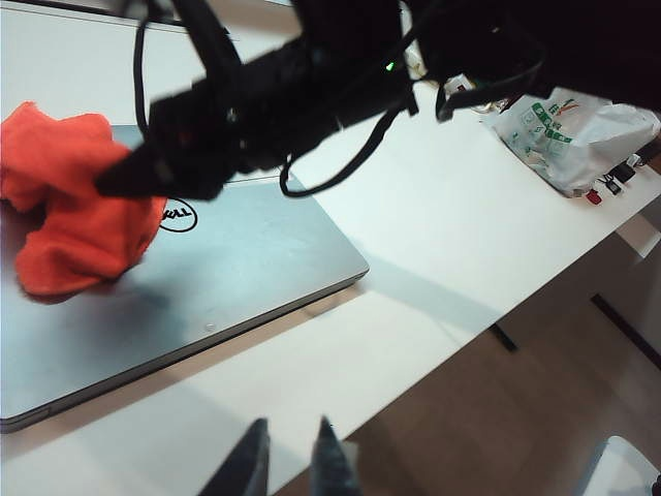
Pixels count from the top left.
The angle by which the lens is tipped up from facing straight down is 53°.
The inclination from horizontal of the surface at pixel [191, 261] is 0°.
